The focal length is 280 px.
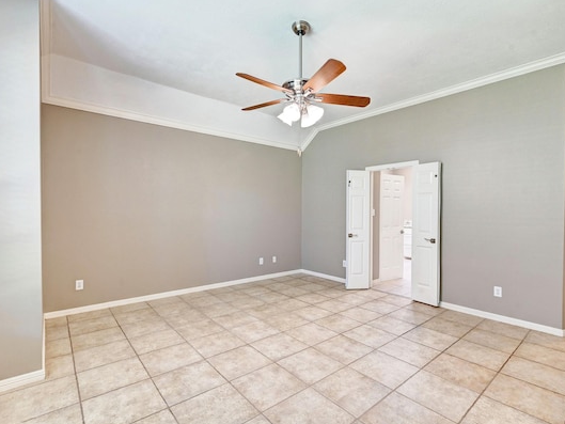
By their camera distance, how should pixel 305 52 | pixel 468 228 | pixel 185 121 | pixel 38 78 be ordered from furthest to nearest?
pixel 185 121, pixel 468 228, pixel 305 52, pixel 38 78

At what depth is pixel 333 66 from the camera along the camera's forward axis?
2092mm

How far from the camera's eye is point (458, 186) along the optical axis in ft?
12.5

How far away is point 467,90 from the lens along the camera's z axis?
372 centimetres

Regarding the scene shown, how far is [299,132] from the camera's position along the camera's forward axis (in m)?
5.97

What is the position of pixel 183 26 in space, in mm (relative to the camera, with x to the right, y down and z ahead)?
(-952, -1799, 2820)

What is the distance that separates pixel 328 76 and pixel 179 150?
3101 millimetres

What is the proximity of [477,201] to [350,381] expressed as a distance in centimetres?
287

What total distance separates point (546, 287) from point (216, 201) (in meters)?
4.69

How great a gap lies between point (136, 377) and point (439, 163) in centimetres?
430

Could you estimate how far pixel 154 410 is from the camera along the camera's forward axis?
201 cm

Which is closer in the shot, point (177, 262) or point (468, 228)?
point (468, 228)

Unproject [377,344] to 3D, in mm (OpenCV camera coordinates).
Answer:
(1001, 1385, 2906)

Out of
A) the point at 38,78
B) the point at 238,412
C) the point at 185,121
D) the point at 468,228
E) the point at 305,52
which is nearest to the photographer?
the point at 238,412

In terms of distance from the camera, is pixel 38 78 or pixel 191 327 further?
pixel 191 327

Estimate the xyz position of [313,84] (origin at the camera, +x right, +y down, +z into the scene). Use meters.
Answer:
(0.27, -1.07, 2.40)

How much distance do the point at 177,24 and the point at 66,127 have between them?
82.1 inches

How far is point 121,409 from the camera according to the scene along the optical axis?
6.65 ft

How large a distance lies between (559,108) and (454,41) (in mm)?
1433

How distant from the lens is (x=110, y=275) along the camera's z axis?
4.07m

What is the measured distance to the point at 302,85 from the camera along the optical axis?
8.36 ft

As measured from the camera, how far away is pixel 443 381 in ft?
7.34

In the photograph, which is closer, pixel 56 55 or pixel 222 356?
pixel 222 356
